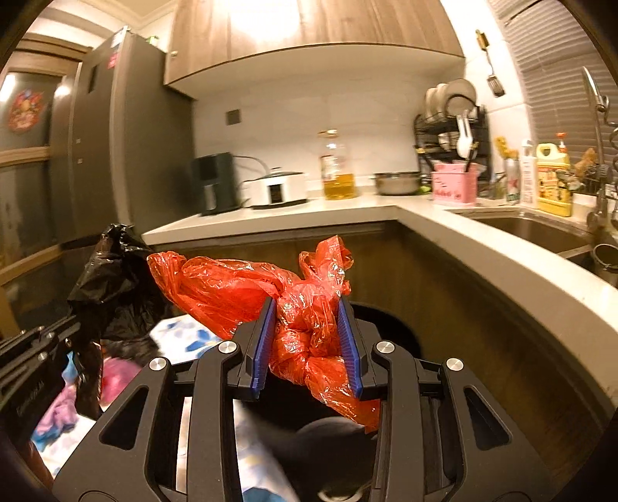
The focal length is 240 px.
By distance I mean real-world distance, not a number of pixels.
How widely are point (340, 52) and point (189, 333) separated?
49.22 inches

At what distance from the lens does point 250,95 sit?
3.791 ft

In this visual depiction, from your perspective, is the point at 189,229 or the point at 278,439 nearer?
the point at 278,439

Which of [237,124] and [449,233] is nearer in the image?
[449,233]

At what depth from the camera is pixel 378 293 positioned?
0.832m

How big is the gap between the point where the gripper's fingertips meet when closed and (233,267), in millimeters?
50

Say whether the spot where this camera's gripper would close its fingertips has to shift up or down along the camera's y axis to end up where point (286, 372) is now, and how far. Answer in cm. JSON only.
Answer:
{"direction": "down", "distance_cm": 2.6}

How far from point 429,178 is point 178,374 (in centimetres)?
129.3

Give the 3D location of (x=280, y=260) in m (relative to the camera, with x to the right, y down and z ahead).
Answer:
(-0.090, 0.053, 0.819)

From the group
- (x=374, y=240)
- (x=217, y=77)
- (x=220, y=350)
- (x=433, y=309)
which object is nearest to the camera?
(x=220, y=350)

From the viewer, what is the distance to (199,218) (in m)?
1.018

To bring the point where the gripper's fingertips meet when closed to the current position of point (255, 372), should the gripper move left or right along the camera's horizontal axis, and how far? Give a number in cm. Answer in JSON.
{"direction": "left", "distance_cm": 1.8}

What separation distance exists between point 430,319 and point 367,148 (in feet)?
3.280

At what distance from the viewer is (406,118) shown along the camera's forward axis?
113.7cm

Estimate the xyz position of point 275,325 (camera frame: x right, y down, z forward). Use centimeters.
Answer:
(-1.5, 4.0, 11.1)

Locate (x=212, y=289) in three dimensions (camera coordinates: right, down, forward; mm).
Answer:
(-52, 24, 121)

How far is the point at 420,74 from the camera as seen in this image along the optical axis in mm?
1019

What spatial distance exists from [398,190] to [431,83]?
2.717 ft

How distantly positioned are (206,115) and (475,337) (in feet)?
5.245

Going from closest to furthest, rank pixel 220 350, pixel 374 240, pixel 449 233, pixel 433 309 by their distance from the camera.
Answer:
pixel 220 350 → pixel 449 233 → pixel 433 309 → pixel 374 240

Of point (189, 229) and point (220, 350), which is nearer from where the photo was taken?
point (220, 350)

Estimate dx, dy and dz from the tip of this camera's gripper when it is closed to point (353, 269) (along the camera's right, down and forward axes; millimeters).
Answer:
(165, 46, 680)

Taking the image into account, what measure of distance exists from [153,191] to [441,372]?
114.6 cm

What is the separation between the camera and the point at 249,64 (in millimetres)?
866

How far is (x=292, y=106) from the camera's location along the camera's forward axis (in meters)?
1.169

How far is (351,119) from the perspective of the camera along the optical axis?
1172mm

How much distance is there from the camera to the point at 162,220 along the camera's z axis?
3.127 ft
